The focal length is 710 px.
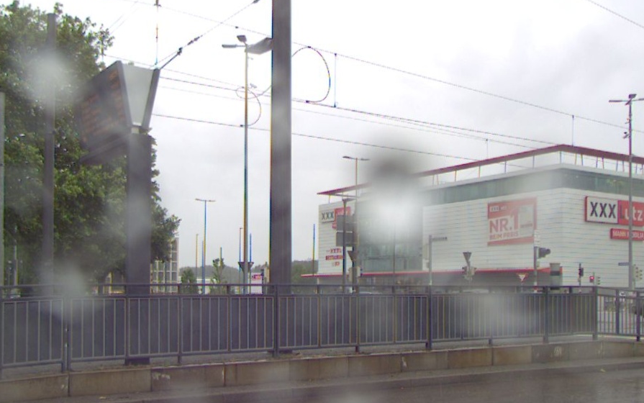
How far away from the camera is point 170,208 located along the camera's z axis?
59.9m

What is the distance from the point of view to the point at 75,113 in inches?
379

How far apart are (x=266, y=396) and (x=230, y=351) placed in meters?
0.89

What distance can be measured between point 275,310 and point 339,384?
1263 millimetres

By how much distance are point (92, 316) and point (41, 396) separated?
1.06 metres

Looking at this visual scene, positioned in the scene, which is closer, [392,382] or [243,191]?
[392,382]

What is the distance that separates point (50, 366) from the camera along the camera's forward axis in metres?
7.48

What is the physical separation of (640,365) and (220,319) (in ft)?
26.0

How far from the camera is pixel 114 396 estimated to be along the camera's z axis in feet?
24.6

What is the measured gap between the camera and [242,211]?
3684 cm

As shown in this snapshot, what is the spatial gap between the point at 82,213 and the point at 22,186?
4390 mm

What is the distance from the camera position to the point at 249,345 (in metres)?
9.05

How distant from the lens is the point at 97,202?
3555 cm

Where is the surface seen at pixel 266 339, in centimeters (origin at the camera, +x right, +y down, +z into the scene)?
(-74, 175, 927)

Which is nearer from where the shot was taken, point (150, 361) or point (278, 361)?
point (150, 361)

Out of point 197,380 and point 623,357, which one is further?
point 623,357

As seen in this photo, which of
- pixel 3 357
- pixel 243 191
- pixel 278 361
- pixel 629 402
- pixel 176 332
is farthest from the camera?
pixel 243 191

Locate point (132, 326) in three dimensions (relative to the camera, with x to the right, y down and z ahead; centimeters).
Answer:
(-225, 141, 812)

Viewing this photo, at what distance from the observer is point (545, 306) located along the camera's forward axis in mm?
12897

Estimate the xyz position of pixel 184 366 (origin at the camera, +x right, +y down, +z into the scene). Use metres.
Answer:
(-1.66, 1.90, 8.27)

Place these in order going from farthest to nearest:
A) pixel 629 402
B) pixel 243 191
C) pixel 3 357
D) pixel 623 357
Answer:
pixel 243 191 → pixel 629 402 → pixel 623 357 → pixel 3 357

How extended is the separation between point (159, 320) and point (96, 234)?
30.9m

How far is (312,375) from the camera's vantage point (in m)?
9.38
